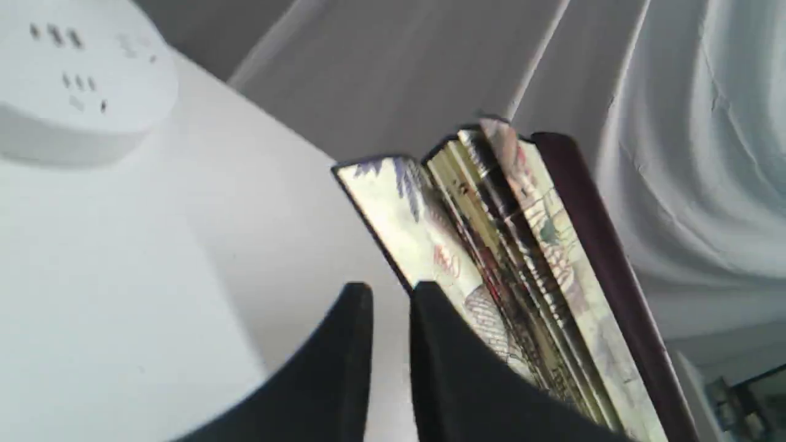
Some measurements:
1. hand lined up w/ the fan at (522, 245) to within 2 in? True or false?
False
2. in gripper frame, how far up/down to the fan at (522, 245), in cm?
4.9 cm down
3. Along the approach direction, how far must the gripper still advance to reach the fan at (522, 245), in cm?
13.9 cm
